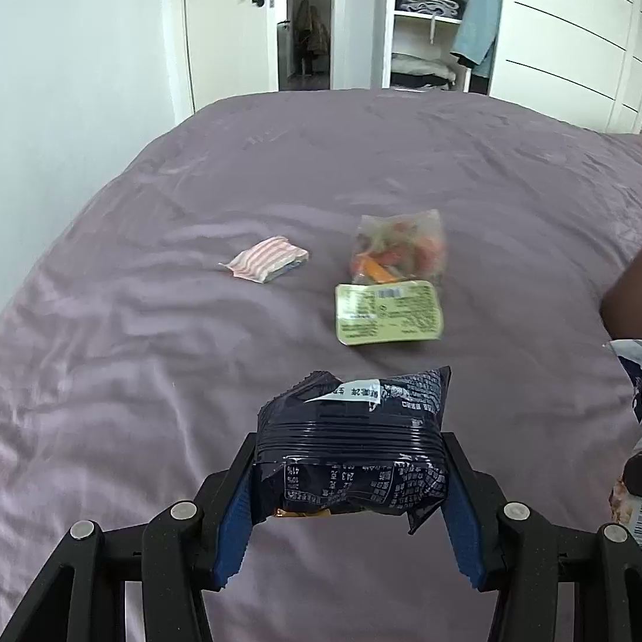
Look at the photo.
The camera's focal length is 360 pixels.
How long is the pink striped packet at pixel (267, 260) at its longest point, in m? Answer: 0.057 meters
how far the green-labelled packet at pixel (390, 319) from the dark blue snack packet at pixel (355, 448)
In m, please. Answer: 0.152 meters
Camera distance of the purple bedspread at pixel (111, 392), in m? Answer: 0.208 meters
